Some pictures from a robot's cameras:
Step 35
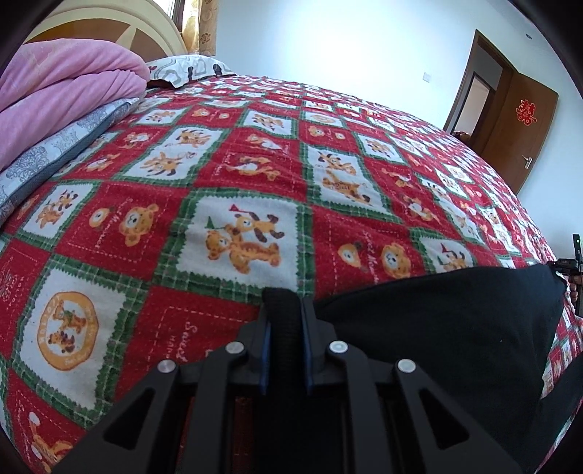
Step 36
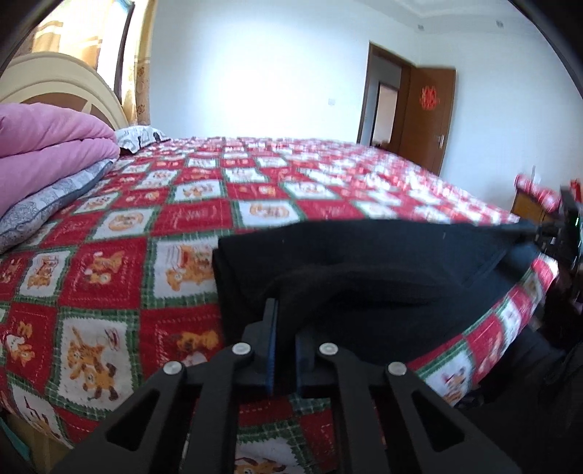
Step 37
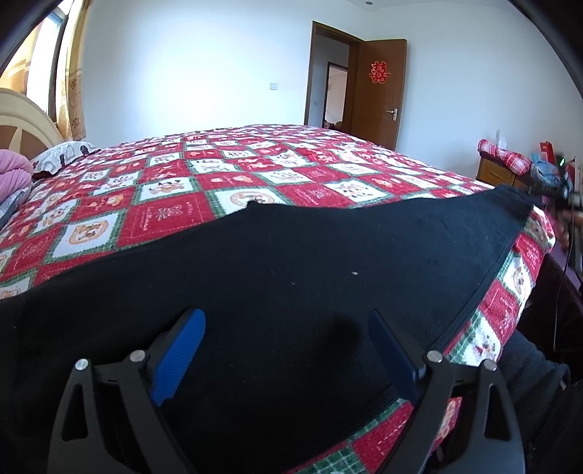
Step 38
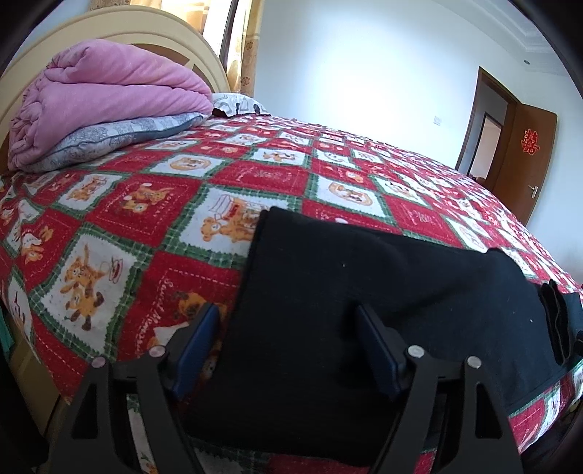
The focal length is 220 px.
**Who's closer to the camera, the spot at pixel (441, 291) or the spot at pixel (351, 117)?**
The spot at pixel (441, 291).

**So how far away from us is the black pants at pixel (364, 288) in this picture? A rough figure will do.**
Roughly 11 centimetres.

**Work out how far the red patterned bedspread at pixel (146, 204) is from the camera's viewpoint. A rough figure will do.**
Roughly 17 centimetres.

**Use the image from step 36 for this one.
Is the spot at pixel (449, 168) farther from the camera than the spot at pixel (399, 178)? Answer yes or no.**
Yes.

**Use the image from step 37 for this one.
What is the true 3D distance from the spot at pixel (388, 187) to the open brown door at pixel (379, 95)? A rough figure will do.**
Roughly 277 centimetres.

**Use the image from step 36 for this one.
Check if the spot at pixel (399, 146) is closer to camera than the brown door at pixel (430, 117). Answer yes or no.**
No.

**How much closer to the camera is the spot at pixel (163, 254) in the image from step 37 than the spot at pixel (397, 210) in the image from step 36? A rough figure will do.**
26 centimetres.

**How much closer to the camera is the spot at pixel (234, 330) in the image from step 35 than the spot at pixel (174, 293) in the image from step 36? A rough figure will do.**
7 centimetres.

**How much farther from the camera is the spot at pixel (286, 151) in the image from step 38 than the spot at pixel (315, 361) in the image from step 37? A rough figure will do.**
24 centimetres.

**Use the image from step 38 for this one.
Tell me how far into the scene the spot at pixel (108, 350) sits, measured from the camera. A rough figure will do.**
Roughly 9 centimetres.

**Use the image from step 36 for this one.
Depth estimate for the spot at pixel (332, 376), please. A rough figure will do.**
Roughly 7 centimetres.

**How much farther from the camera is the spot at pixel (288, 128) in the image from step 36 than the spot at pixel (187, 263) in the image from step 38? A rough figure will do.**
211 centimetres.

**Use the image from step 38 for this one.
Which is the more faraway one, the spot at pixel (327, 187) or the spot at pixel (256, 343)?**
The spot at pixel (327, 187).

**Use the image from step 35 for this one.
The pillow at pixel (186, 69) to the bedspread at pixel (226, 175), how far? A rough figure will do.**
Roughly 67 centimetres.

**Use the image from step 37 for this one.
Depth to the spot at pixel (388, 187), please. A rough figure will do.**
Roughly 35 centimetres.

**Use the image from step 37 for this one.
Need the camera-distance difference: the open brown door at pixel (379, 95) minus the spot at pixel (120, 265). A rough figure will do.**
Roughly 202 centimetres.

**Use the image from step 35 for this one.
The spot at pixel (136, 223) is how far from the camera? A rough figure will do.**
Roughly 13 centimetres.

